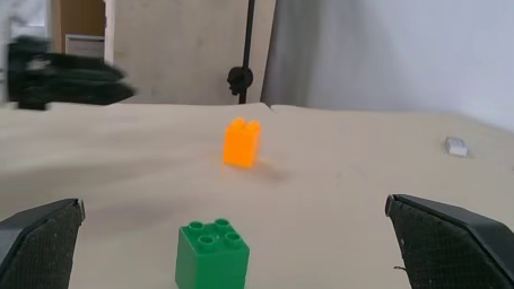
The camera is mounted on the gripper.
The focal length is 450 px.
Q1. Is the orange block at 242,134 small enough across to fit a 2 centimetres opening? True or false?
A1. False.

